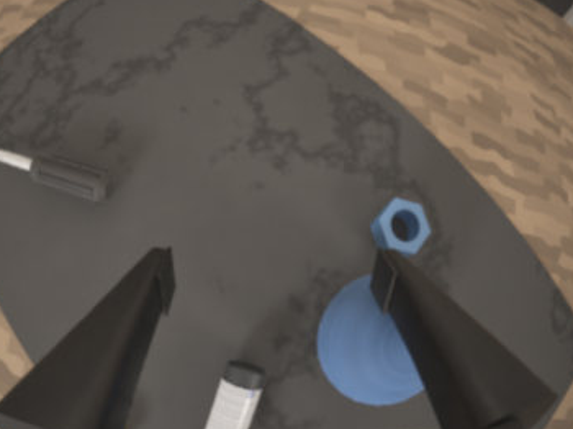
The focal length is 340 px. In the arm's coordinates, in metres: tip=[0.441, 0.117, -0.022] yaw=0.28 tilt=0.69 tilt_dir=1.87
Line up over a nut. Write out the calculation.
Nut: pixel (411, 221)
Spot straight below the gripper: (268, 278)
Error right in the picture ≈ 0.075 m
Error up in the picture ≈ 0.027 m
Picture right, in the arm's axes = (cos(yaw), sin(yaw)) = (cos(0.28), sin(0.28)) = (0.961, 0.276)
Picture up, in the arm's axes = (-sin(yaw), cos(yaw)) = (-0.276, 0.961)
Move = error right * picture right + error up * picture up = 0.075 * (0.961, 0.276) + 0.027 * (-0.276, 0.961) = (0.065, 0.047) m
Goal = tip + move = (0.441, 0.117) + (0.065, 0.047) = (0.506, 0.164) m
Length of the move = sqrt(0.065^2 + 0.047^2) = 0.080 m
Lined up to begin with (within 0.02 m)? 0.080 >= 0.02, so no
